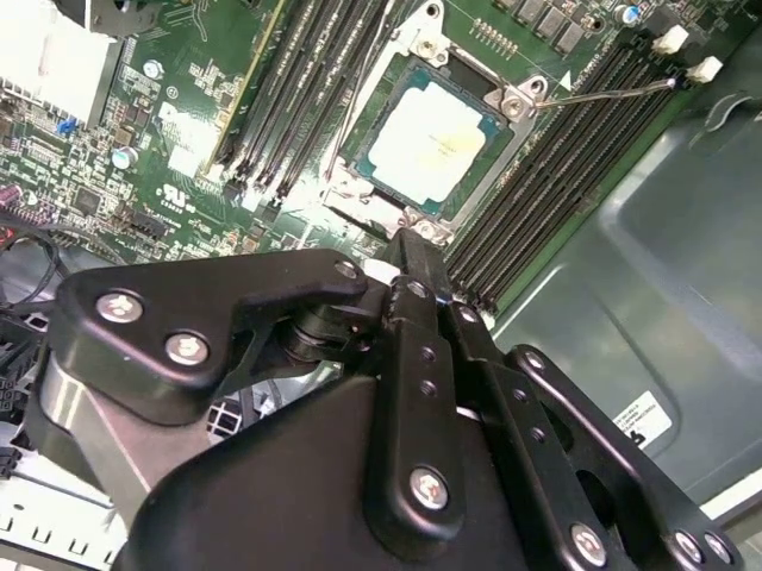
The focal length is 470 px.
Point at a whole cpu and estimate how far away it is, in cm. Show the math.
Location: (435, 143)
Opposite edges: (396, 198), (465, 90)
Apparent size = √((465 - 396)² + (198 - 90)²) = 128 px
Physical size ≈ 5.8 cm
Distance from the camera = focal length · physical size / apparent size = 470 · 5.8 / 128 = 21.3 cm
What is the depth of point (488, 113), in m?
0.212
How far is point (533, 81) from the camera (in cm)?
20.8
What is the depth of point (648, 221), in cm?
20.7
